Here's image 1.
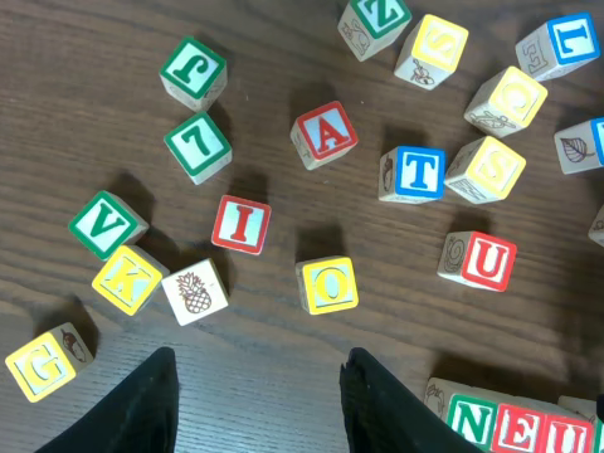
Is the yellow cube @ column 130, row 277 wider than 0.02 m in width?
yes
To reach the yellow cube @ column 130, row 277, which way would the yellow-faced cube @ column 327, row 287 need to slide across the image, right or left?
left
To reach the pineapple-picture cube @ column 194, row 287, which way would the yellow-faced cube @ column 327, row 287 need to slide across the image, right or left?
left
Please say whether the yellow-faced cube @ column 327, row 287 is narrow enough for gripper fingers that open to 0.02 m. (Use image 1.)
no
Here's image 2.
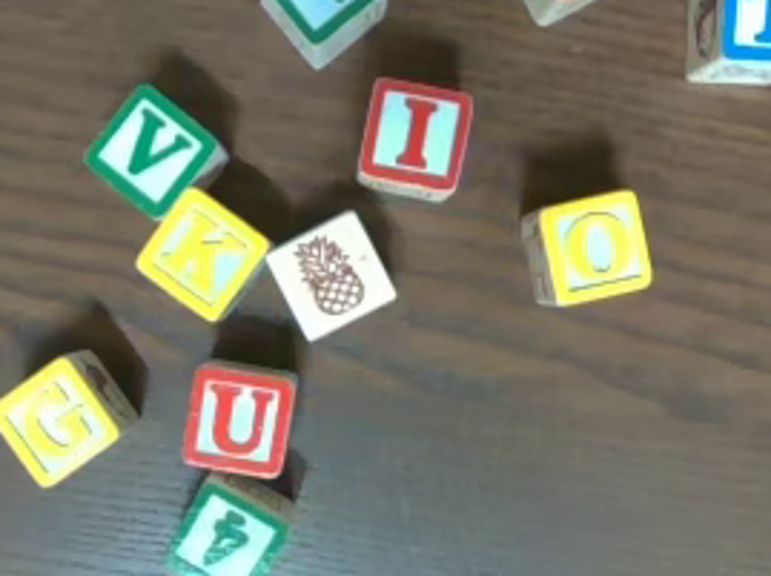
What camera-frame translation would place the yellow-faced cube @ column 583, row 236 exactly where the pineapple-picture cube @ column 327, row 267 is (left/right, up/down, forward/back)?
left: 0.076 m, then down: 0.009 m, then forward: 0.001 m
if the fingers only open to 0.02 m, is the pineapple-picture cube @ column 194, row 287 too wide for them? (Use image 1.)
yes
